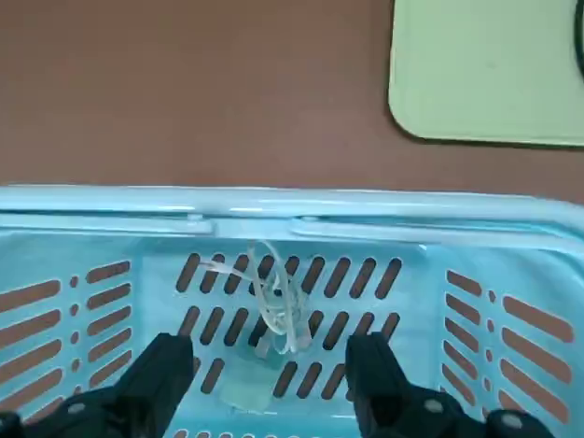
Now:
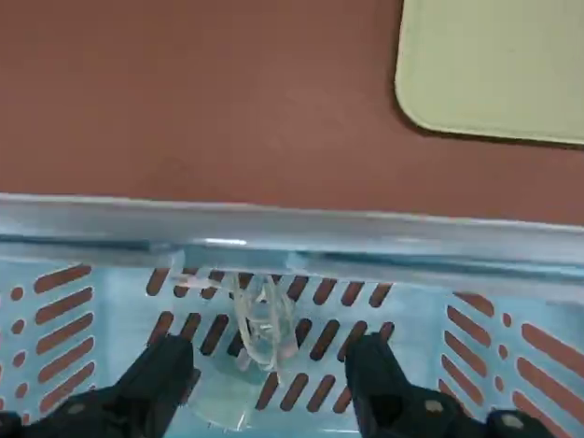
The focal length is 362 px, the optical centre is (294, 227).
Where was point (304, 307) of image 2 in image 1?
[316, 300]
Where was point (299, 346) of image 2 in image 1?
[313, 336]
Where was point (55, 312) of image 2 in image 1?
[102, 301]
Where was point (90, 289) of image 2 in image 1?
[127, 285]
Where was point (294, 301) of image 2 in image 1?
[307, 294]
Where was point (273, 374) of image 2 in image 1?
[290, 363]
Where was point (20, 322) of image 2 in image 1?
[76, 306]
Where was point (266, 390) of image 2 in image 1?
[283, 379]
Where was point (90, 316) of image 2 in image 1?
[128, 308]
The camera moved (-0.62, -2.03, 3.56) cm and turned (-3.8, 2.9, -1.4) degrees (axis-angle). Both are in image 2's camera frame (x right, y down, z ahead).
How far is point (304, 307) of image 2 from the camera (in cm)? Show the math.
Same point in image 1: (316, 300)
Lens distortion: small
Without the rotation = (316, 300) rotated by (3.8, -2.9, 1.4) degrees = (296, 275)
Parallax in y = 275 - 307 = -32 px
Pixels from centre = 275 - 227 = 48 px
Depth = (focal length × move down - pixels from centre × move ahead) / parallax = (362 × (-2.03) - 48 × 3.56) / (-32) = (-734.86 - 170.88) / (-32) = -905.74 / (-32) = 28.3 cm
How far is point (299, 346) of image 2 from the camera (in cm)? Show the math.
Same point in image 1: (313, 336)
Lens distortion: small
Without the rotation = (313, 336) rotated by (3.8, -2.9, 1.4) degrees = (292, 310)
Parallax in y = 310 - 346 = -36 px
Pixels from centre = 310 - 227 = 83 px
Depth = (focal length × move down - pixels from centre × move ahead) / parallax = (362 × (-2.03) - 83 × 3.56) / (-36) = (-734.86 - 295.48) / (-36) = -1030.34 / (-36) = 28.6 cm
